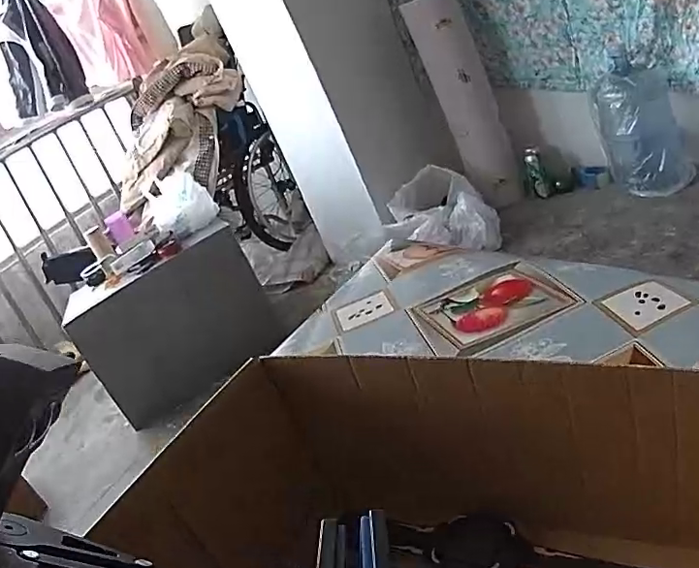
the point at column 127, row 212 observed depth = 2.0 meters
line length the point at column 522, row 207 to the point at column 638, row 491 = 1.9 meters
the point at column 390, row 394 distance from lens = 0.3 meters
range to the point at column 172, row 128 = 2.0 meters
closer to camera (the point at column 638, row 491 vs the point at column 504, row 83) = the point at column 638, row 491
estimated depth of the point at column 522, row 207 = 2.0 meters
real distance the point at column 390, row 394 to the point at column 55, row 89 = 2.2 meters
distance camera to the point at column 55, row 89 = 2.0 meters
